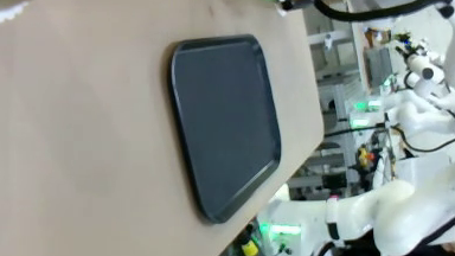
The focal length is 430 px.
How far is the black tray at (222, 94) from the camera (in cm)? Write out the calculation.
Real size ~ 26.3 cm
Edge pixels: (210, 38), (243, 203)
Size in pixels = sqrt((243 - 210)**2 + (203 - 38)**2) = 168 px
Distance = focal length * real size / size in pixels = 430 * 26.3 / 168 = 67.3 cm
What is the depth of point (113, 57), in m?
0.451
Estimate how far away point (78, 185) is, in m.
0.390
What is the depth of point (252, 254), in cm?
96.8
